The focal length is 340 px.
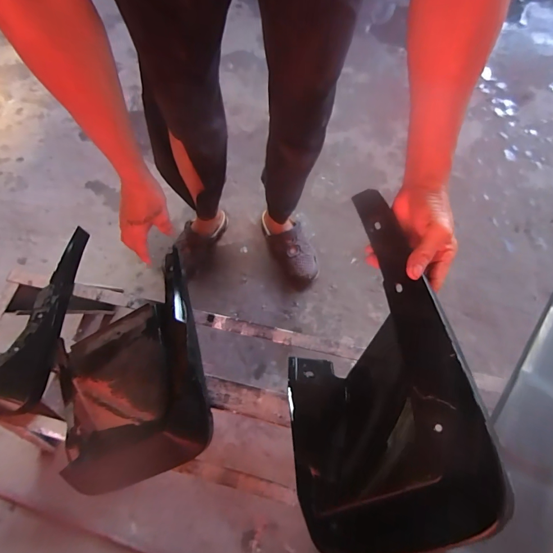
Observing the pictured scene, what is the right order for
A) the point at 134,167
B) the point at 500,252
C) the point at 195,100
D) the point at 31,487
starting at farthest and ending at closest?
the point at 500,252 → the point at 31,487 → the point at 195,100 → the point at 134,167

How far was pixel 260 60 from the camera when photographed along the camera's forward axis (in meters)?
1.333

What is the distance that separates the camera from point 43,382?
1.886 ft

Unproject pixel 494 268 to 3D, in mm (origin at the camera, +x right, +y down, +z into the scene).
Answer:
(645, -22, 1030)

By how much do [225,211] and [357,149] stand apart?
0.495 metres

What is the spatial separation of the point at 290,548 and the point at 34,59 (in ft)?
3.146

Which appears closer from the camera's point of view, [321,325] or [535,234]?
[321,325]

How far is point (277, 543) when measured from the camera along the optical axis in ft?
2.501

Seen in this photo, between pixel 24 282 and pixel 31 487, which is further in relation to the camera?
pixel 31 487

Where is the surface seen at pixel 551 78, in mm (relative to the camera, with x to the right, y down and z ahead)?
(1039, -750, 1327)

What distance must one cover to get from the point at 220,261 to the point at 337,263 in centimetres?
35.1

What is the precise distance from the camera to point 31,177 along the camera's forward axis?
1.146 m

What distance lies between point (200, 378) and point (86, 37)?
1.565ft

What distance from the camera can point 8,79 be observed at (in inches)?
52.22

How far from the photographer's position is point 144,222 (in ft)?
1.728

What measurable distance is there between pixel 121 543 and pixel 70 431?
439mm

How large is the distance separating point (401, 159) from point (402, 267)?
2.925 feet

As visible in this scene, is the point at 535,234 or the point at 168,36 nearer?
the point at 168,36

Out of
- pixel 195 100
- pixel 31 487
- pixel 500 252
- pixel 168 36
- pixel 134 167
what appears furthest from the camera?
pixel 500 252

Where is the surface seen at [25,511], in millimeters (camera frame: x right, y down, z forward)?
(-595, 556, 798)

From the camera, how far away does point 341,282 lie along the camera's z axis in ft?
3.253

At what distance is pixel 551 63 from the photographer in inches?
52.98

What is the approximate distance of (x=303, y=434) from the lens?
0.476 meters
